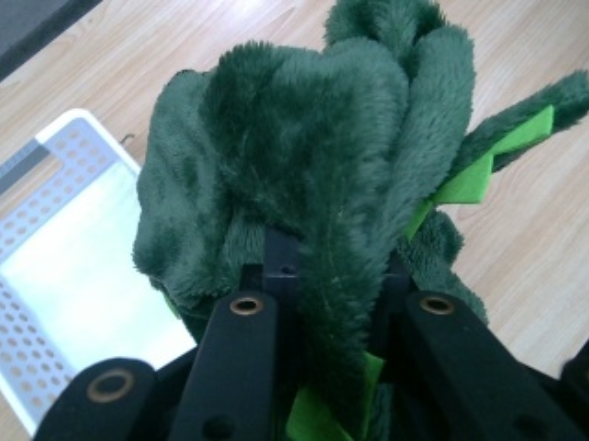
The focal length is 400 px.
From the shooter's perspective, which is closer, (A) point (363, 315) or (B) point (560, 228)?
(A) point (363, 315)

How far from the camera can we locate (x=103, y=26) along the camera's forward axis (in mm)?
448

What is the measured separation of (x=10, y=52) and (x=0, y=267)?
115.9cm

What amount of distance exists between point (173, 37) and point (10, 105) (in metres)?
0.195

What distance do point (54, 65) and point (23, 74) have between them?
1.47 inches

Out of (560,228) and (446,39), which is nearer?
(446,39)

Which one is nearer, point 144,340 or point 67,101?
point 144,340

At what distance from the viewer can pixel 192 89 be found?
0.433 feet

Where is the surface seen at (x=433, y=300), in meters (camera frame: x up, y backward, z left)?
(-0.015, -0.075, -0.026)

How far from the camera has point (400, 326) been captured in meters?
0.075

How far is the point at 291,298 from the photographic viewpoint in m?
0.082

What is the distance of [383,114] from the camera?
0.243ft

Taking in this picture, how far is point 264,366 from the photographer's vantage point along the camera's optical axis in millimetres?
58

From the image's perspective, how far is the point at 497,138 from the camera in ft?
0.277

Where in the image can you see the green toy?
(321, 157)

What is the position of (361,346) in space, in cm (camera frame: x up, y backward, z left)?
(-2.3, -7.5, -1.2)

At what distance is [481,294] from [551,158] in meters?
0.144

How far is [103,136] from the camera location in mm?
314
